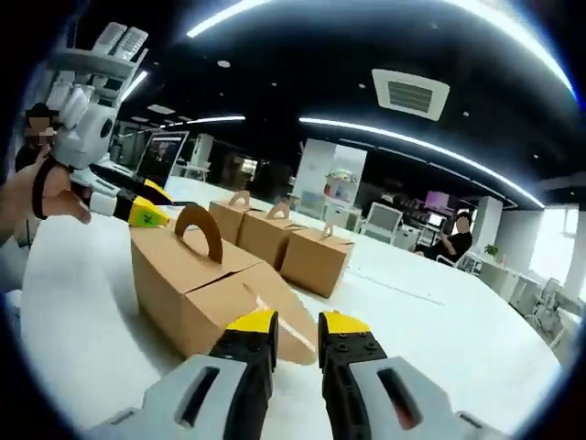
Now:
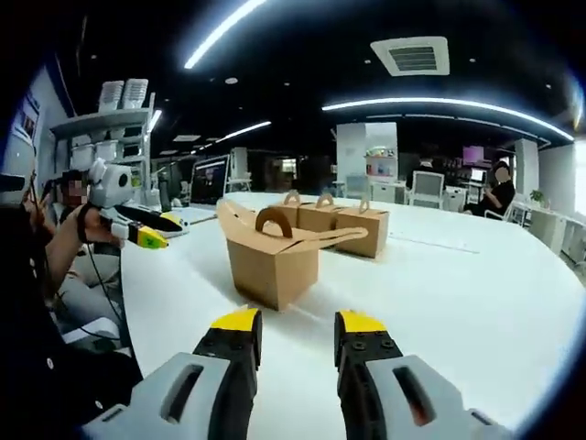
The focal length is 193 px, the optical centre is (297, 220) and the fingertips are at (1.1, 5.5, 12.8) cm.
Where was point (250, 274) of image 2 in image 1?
[154, 305]
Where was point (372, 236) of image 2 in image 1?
[331, 272]
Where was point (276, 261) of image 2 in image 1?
[187, 307]
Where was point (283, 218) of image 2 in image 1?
[213, 226]
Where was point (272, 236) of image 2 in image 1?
[193, 254]
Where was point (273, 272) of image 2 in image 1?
[179, 317]
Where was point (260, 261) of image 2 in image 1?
[166, 296]
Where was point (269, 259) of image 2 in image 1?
[176, 298]
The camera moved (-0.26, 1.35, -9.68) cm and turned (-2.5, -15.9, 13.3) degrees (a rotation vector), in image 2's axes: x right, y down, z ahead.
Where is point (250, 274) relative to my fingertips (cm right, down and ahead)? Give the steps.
Same point in image 1: (154, 305)
Lens distortion: too large to triangulate
Depth by eye: about 23.7 cm
Right of the camera: about -6.1 cm
Down from the camera: about 6.9 cm
From the fingertips = (right, down, depth) - fingertips = (-6.1, 6.9, 23.7) - (1.1, 5.5, 12.8) = (-7.2, 1.4, 10.9) cm
Would the fingertips close on that exact spot? no
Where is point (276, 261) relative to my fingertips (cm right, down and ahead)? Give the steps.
Same point in image 1: (187, 307)
Lens distortion: too large to triangulate
Depth by eye: about 20.7 cm
Right of the camera = (x - centre x) * depth / focal length = (276 - 297) * 20.7 / 193 = -2.3 cm
Down from the camera = (y - centre y) * depth / focal length = (261 - 220) * 20.7 / 193 = 4.4 cm
From the fingertips = (right, down, depth) - fingertips = (-2.3, 4.4, 20.7) - (1.1, 5.5, 12.8) = (-3.4, -1.1, 7.9) cm
Would the fingertips close on that exact spot? no
